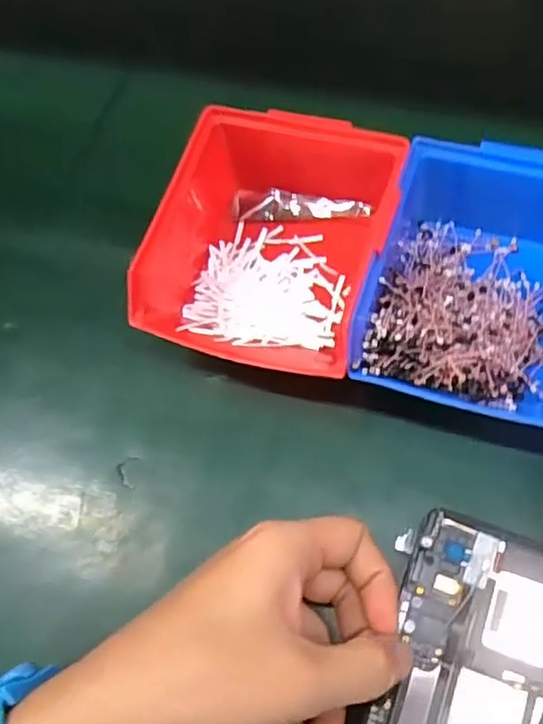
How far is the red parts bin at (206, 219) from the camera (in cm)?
35.7
